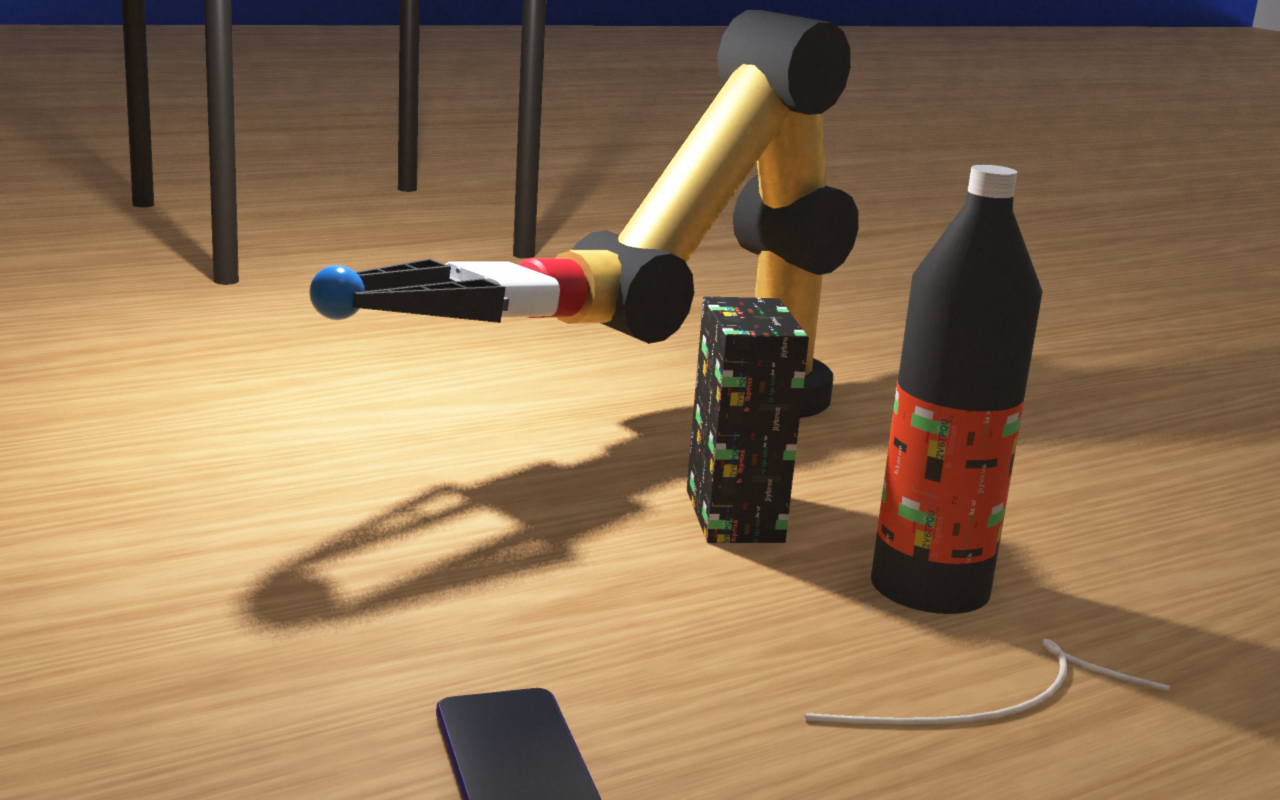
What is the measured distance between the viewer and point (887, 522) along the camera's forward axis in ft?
3.476

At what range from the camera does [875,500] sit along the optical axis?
48.50 inches

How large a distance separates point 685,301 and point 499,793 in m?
0.576

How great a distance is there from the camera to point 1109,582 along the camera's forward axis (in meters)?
1.118

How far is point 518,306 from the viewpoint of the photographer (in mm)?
1155

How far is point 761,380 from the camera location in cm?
109.1

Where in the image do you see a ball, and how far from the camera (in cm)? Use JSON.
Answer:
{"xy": [335, 292], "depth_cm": 105.5}

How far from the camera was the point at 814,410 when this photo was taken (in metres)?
1.402

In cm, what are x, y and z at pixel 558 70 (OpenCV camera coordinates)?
(-18.8, -76.1, 341.3)

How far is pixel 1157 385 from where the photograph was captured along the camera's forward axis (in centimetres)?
156.5

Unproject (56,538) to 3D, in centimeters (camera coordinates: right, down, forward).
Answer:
(-42.2, 10.0, 106.8)

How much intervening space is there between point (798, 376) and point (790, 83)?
0.300m

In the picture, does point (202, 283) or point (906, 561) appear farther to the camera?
point (202, 283)

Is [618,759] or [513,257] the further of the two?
[513,257]

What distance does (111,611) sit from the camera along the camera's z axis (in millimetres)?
976

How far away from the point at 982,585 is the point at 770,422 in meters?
0.193

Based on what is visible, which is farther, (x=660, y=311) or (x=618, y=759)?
(x=660, y=311)

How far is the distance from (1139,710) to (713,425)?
1.186ft
